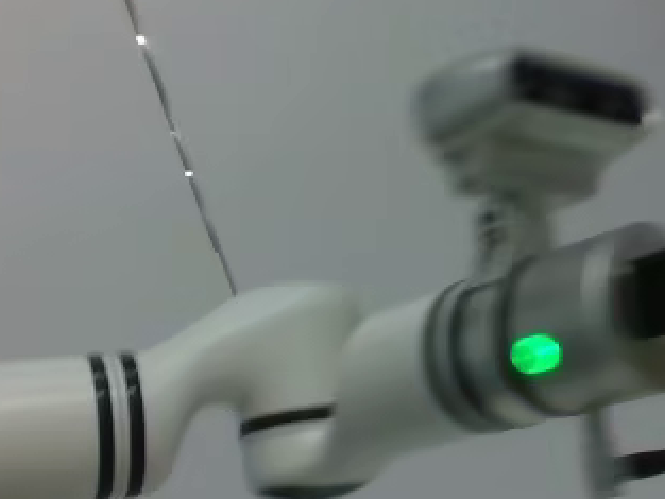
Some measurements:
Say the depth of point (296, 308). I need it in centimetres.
53.4 centimetres.
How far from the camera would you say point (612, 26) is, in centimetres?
95.4 centimetres.
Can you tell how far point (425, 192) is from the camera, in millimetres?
909 millimetres.
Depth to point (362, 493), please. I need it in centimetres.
86.9 centimetres.
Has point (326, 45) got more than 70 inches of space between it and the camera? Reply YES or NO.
NO.
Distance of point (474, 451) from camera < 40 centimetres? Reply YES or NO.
NO.
